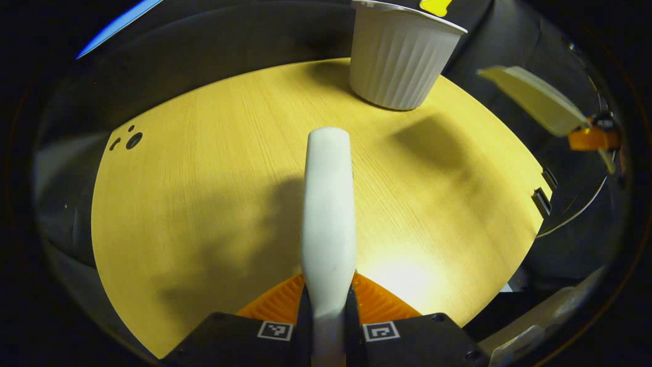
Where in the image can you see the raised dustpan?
[534, 105]

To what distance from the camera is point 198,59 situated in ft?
0.898

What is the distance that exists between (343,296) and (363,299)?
0.042 ft

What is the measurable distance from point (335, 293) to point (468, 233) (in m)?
0.248

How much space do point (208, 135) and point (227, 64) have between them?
21.5 cm

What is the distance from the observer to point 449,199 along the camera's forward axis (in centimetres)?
26.2

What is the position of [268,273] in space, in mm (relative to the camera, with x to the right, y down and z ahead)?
(-66, 117, 199)

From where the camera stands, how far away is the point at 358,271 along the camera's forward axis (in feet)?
0.682

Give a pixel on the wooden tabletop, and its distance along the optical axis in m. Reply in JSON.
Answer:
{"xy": [208, 180], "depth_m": 0.250}

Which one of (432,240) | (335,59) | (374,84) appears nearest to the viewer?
(432,240)

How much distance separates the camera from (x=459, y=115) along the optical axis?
37.4cm

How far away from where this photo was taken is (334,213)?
0.406ft

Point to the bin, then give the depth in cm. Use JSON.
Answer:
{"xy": [397, 56], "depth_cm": 24.2}

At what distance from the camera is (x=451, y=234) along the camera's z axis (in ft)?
0.767

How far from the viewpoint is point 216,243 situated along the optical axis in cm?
20.9

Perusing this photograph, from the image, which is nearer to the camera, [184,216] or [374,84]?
[184,216]

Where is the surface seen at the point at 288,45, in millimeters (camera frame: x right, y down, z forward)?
(-86, -357, 344)

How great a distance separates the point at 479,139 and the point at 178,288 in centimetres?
62.6

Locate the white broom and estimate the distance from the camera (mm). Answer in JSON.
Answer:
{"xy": [328, 205], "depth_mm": 126}

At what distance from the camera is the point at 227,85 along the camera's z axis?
1.197ft

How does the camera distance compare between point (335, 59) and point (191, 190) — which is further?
point (335, 59)
